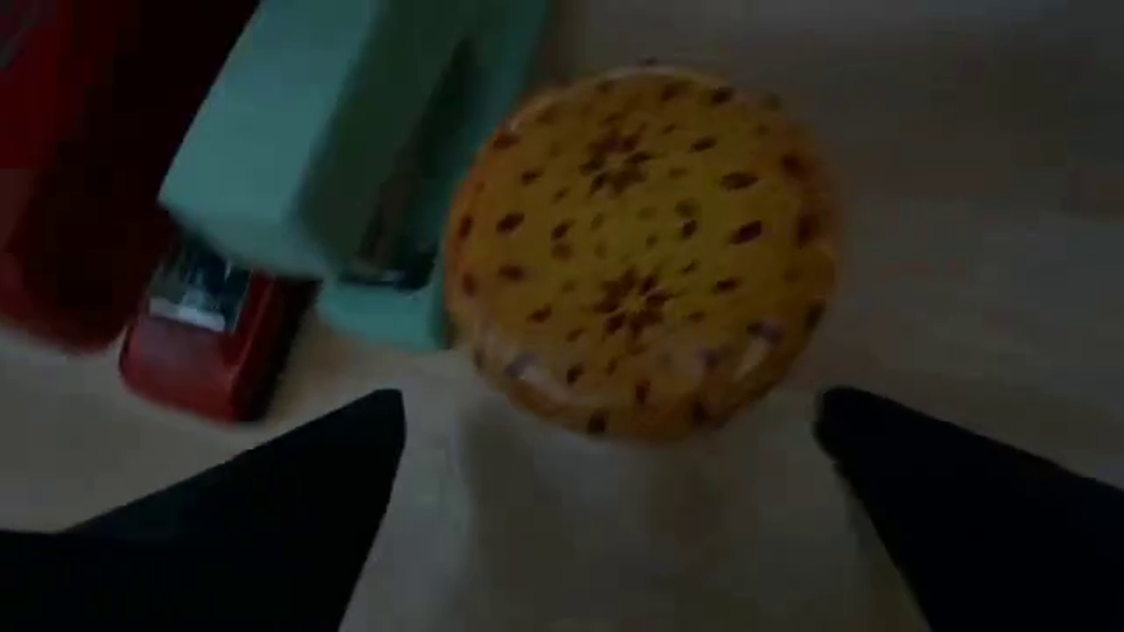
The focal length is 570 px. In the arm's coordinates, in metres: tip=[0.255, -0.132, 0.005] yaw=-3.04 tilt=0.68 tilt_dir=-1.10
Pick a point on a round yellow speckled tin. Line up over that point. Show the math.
Round yellow speckled tin: at (636, 246)
Where the gripper would land: (618, 416)
Gap right in the picture: about 0.008 m
Gap up in the picture: about 0.023 m
Picture right, in the arm's axes = (cos(yaw), sin(yaw)) = (cos(-3.04), sin(-3.04)) = (-0.995, -0.101)
Picture up, in the arm's axes = (-sin(yaw), cos(yaw)) = (0.101, -0.995)
Move = gap right * picture right + gap up * picture up = 0.008 * (-0.995, -0.101) + 0.023 * (0.101, -0.995) = (-0.006, -0.024) m
Target = tip + move = (0.255, -0.132) + (-0.006, -0.024) = (0.249, -0.156) m
Length of the move = sqrt((-0.006)^2 + (-0.024)^2) = 0.025 m
Lined up before the move (within 0.02 m)? 0.025 >= 0.02, so no
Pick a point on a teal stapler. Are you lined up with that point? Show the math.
Teal stapler: at (352, 158)
Where the gripper would land: (618, 416)
Gap right in the picture: about -0.039 m
Gap up in the picture: about 0.041 m
Picture right, in the arm's axes = (cos(yaw), sin(yaw)) = (cos(-3.04), sin(-3.04)) = (-0.995, -0.101)
Picture up, in the arm's axes = (-sin(yaw), cos(yaw)) = (0.101, -0.995)
Move = gap right * picture right + gap up * picture up = -0.039 * (-0.995, -0.101) + 0.041 * (0.101, -0.995) = (0.043, -0.037) m
Target = tip + move = (0.255, -0.132) + (0.043, -0.037) = (0.298, -0.169) m
Length of the move = sqrt(0.043^2 + (-0.037)^2) = 0.057 m
Lined up (within 0.02 m)? 0.057 >= 0.02, so no
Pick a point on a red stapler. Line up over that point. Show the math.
Red stapler: at (106, 193)
Where the gripper would land: (618, 416)
Gap right in the picture: about -0.087 m
Gap up in the picture: about 0.038 m
Picture right, in the arm's axes = (cos(yaw), sin(yaw)) = (cos(-3.04), sin(-3.04)) = (-0.995, -0.101)
Picture up, in the arm's axes = (-sin(yaw), cos(yaw)) = (0.101, -0.995)
Move = gap right * picture right + gap up * picture up = -0.087 * (-0.995, -0.101) + 0.038 * (0.101, -0.995) = (0.090, -0.029) m
Target = tip + move = (0.255, -0.132) + (0.090, -0.029) = (0.345, -0.161) m
Length of the move = sqrt(0.090^2 + (-0.029)^2) = 0.095 m
Lined up before the move (within 0.02 m)? 0.095 >= 0.02, so no
